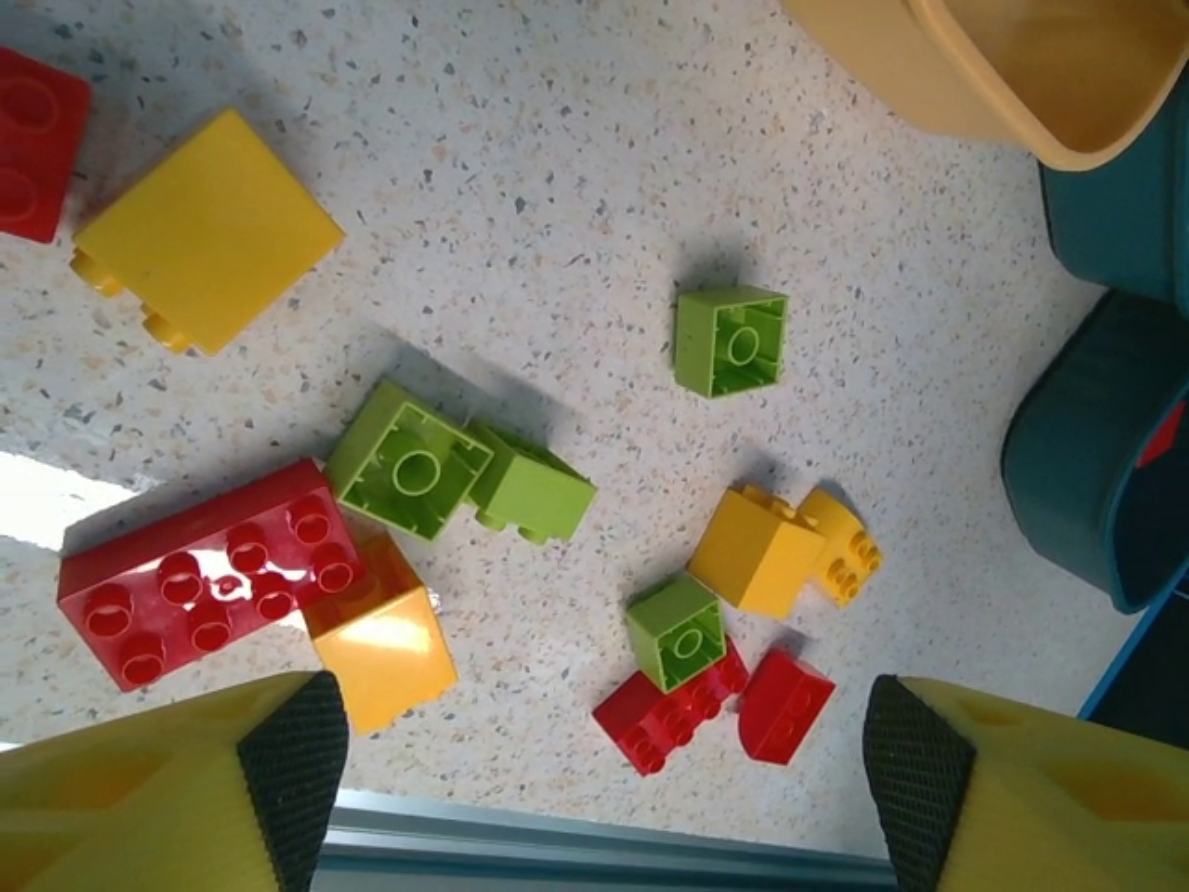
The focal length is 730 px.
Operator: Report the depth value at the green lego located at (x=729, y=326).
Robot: 237 mm
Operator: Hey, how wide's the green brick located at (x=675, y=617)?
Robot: 37 mm
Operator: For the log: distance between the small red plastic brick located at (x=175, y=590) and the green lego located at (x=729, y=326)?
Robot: 175 mm
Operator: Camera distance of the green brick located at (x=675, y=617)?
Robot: 272 mm
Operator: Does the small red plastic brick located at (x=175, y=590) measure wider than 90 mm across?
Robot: No
